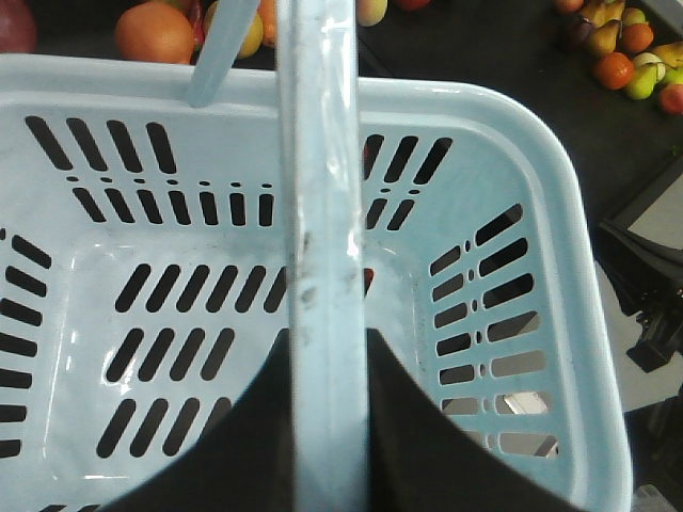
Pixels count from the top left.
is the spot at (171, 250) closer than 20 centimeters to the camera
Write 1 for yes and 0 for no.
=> 0
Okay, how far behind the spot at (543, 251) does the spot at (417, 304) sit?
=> 11 centimeters.
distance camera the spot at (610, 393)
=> 19 centimeters.
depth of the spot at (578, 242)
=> 21 centimeters.
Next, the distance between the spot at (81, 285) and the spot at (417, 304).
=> 21 centimeters.
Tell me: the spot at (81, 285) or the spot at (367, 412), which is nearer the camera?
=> The spot at (367, 412).
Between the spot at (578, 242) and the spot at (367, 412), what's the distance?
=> 16 centimeters.
